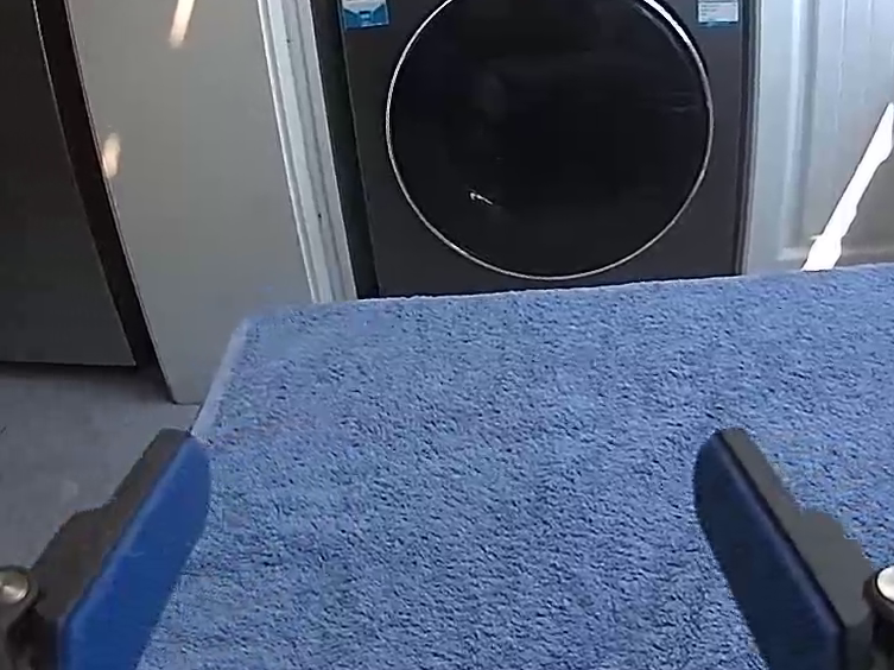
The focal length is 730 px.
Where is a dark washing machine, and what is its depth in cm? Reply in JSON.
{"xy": [538, 18], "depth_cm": 98.7}
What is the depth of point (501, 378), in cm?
49.0
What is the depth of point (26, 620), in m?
0.07
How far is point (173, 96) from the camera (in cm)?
101.6
